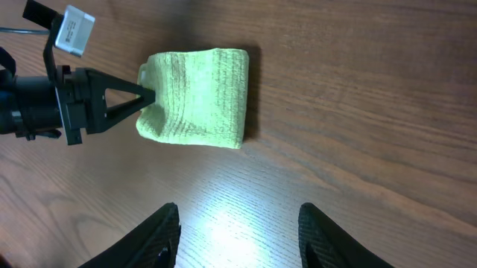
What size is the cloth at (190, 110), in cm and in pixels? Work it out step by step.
True size: about 11.0 cm
Opposite edges: (188, 144), (194, 52)
Apparent size = sqrt((194 - 188)^2 + (144 - 52)^2) = 92 px
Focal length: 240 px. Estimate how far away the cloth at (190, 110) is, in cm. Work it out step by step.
Distance from the camera = focal length * true size / apparent size = 240 * 11.0 / 92 = 28.7 cm
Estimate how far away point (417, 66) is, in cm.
23.2
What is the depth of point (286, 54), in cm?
28.4
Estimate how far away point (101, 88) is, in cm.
26.1
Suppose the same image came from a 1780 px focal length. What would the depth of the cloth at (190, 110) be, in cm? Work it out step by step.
Distance from the camera = focal length * true size / apparent size = 1780 * 11.0 / 92 = 212.8 cm
